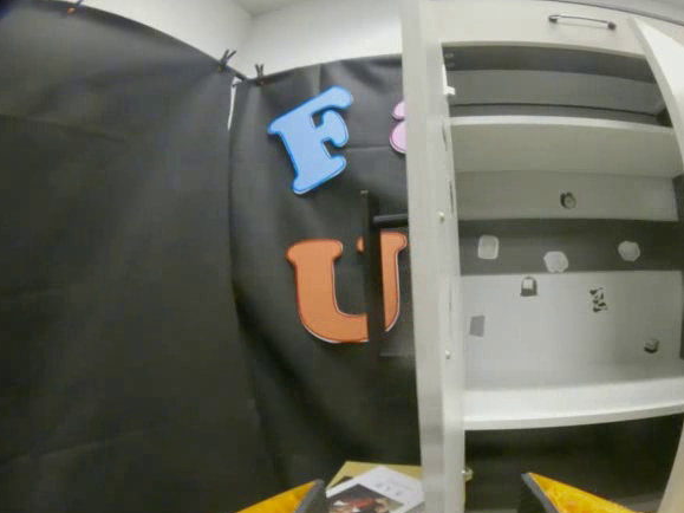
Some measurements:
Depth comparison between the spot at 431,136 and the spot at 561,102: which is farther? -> The spot at 561,102, I'd say.
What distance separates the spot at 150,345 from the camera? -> About 29.2 in from the camera.
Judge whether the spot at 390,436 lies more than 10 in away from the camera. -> Yes.
